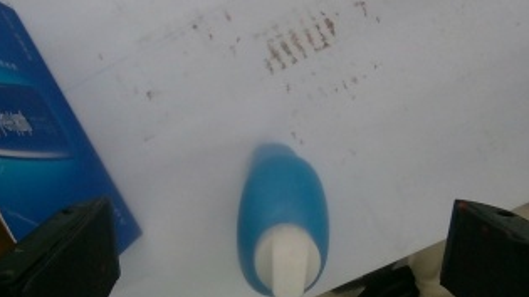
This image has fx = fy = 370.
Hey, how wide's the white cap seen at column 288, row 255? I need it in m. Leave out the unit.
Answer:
0.03
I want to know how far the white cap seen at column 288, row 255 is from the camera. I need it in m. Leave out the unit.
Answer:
0.17
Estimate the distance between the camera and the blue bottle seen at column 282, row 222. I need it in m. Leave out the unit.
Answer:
0.19
